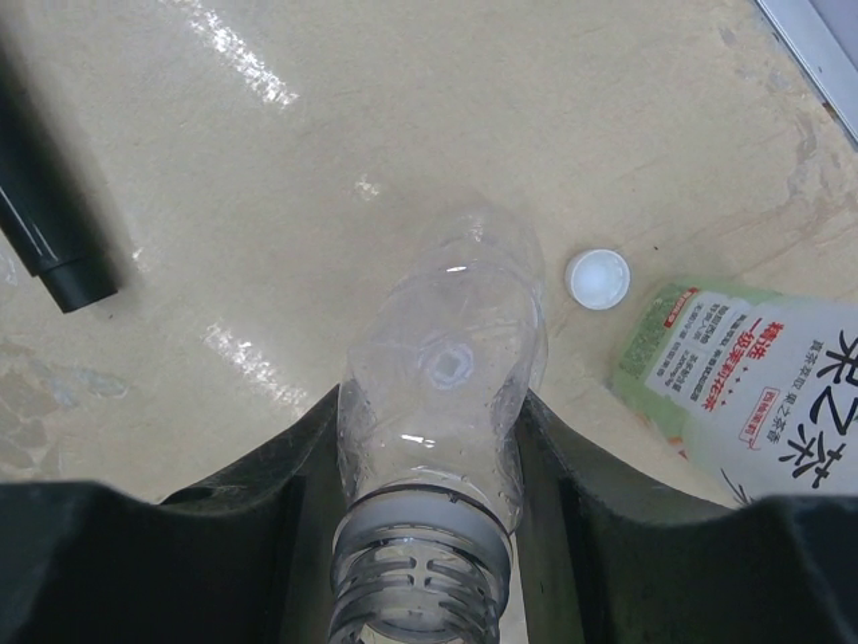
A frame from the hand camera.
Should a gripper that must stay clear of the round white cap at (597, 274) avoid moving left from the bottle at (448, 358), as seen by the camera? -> No.
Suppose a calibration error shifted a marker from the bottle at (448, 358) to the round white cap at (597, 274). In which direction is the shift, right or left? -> Right.
